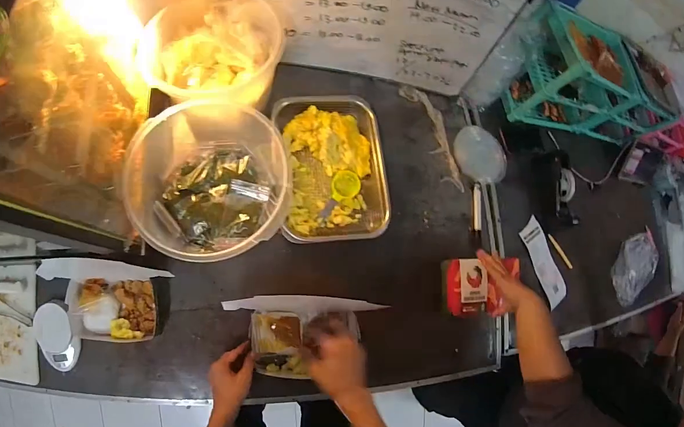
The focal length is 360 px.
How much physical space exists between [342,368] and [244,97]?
1.553 feet

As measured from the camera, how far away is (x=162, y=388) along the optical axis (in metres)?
0.589

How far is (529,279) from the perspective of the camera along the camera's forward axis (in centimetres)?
79.4

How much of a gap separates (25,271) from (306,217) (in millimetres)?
640

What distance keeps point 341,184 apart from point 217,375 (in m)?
0.434

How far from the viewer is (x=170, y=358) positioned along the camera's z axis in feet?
1.965

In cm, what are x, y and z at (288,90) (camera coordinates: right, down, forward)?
(-11.8, -29.4, 81.2)

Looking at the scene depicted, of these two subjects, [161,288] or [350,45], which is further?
[350,45]

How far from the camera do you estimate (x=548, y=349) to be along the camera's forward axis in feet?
1.559

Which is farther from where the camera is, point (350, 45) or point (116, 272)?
point (350, 45)

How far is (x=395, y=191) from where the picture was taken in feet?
2.522

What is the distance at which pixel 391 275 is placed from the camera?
0.719 metres

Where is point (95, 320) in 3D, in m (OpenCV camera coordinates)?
(-0.461, 0.200, 0.534)

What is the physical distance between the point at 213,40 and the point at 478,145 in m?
0.610

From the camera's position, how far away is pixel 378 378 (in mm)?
674

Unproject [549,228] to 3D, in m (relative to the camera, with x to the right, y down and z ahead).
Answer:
(0.554, 0.023, 0.829)

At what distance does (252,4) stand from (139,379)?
77.8 cm

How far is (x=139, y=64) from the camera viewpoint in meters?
0.523

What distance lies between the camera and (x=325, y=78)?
797 millimetres

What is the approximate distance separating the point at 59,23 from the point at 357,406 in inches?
26.04
